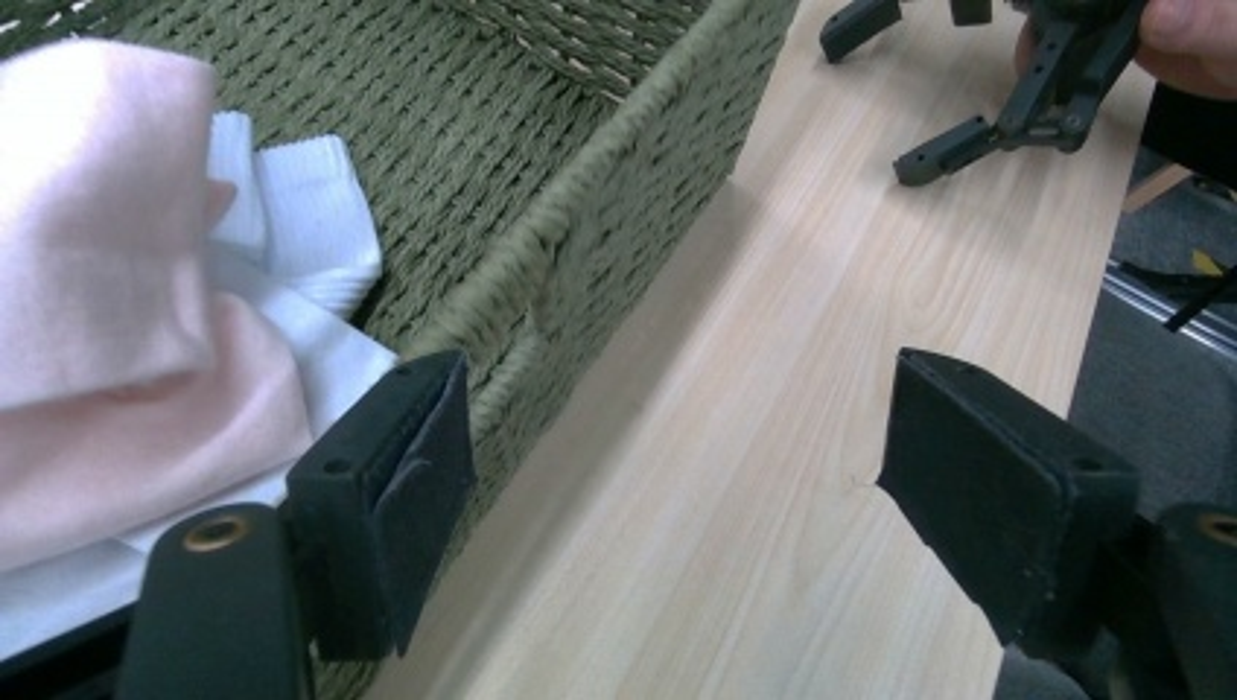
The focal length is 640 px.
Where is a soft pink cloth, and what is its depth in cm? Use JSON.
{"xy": [153, 403], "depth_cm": 16.4}
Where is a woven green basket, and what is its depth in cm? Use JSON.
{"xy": [544, 121], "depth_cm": 27.5}
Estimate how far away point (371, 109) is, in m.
0.26
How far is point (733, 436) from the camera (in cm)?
23.0
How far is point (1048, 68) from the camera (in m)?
0.26
